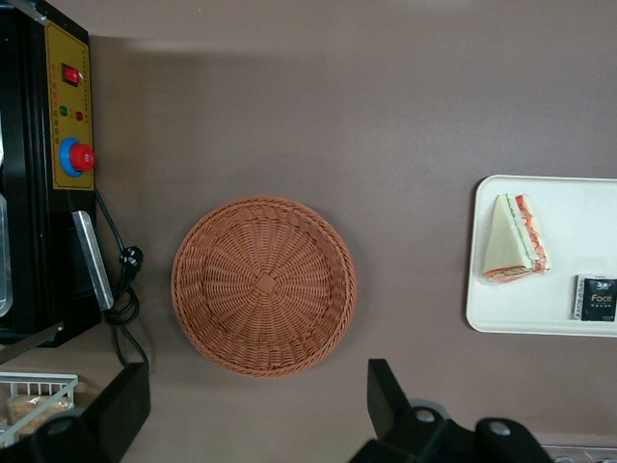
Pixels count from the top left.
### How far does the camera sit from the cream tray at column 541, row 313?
about 0.639 m

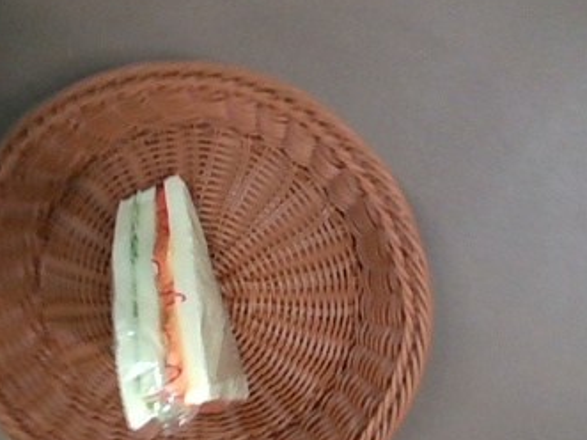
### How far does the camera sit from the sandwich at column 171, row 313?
about 0.366 m

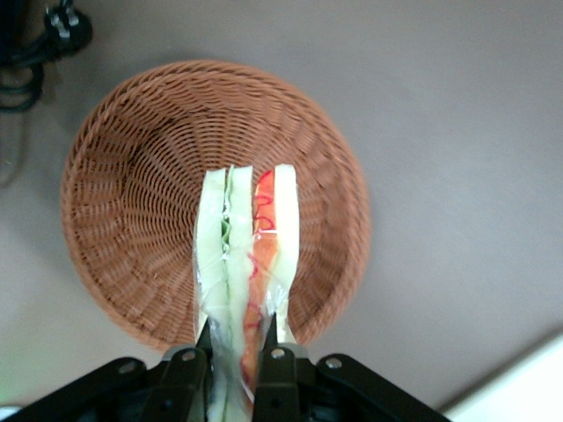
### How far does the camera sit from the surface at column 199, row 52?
about 0.333 m

